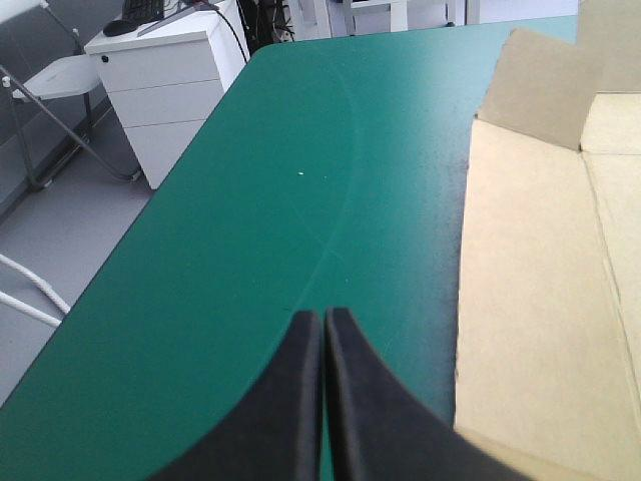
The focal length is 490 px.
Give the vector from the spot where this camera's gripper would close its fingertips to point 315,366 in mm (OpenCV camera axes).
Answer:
(-2, -4, -30)

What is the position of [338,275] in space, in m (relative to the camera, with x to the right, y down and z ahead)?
(0.016, 0.044, 0.369)

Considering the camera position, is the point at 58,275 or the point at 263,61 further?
the point at 58,275

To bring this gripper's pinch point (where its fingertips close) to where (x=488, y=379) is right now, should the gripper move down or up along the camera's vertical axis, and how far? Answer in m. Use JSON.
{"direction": "down", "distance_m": 0.063}

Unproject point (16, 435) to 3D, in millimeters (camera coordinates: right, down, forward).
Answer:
(-187, 137, 312)

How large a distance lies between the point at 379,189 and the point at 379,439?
0.379 meters

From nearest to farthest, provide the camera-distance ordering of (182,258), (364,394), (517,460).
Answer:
(364,394) → (517,460) → (182,258)

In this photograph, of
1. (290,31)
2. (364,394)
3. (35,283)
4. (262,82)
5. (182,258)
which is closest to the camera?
(364,394)

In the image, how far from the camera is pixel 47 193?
202.8 cm

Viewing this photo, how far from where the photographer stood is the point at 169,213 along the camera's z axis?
1.522 ft

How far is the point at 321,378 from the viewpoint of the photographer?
0.095 meters

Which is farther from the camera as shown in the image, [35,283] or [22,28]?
[22,28]

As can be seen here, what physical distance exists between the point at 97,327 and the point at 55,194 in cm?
187.9

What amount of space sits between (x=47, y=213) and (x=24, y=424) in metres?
1.814

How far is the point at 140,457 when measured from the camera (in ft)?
0.944

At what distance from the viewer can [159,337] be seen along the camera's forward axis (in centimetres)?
35.3

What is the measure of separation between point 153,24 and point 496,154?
4.535 ft

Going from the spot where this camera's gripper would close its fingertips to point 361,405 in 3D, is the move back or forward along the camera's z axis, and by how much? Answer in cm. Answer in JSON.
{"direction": "back", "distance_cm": 4.4}

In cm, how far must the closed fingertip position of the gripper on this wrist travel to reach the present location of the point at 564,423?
20.6

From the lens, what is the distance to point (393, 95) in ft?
1.859

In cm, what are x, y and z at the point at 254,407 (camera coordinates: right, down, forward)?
(-1.0, 3.0, 7.7)

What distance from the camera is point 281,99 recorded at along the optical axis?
0.608 meters

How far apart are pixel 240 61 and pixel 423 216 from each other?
1.500 meters

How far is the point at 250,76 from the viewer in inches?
26.63

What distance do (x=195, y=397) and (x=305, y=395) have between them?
0.257 m

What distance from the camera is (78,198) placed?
1.961 metres

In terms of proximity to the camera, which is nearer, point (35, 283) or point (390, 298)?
point (390, 298)
